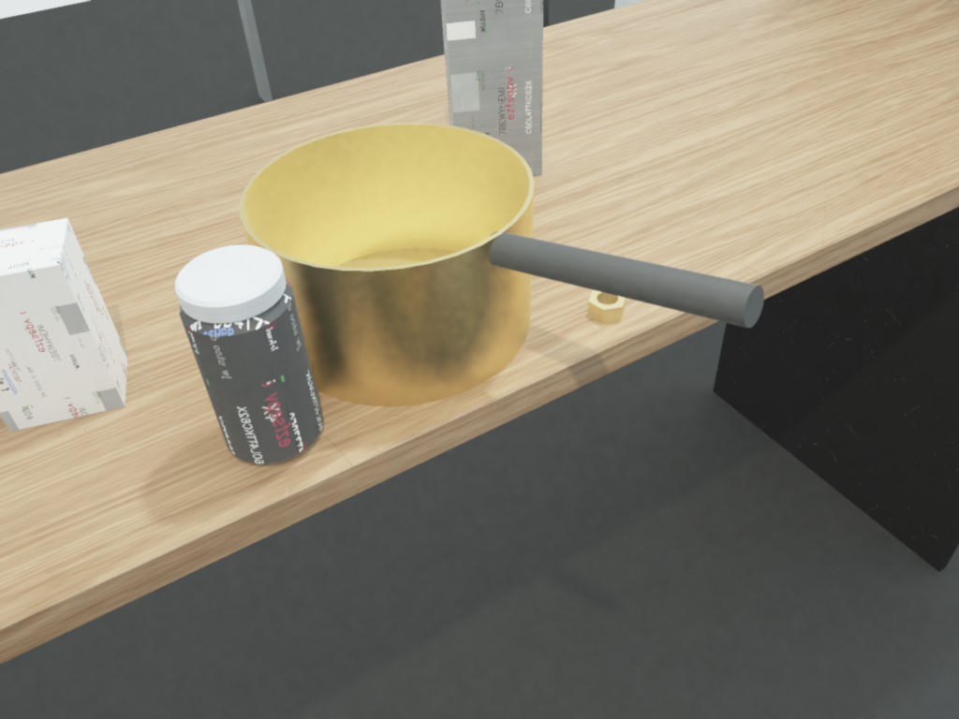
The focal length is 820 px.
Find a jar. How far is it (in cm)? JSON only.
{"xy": [250, 352], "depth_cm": 45.9}
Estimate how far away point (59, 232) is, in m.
0.52
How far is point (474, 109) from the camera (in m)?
0.74
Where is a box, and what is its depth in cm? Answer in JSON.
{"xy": [53, 330], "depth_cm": 51.9}
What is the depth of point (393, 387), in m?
0.55
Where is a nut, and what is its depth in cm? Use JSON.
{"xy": [606, 307], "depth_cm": 61.1}
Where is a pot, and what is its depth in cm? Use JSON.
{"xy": [443, 300], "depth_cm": 50.8}
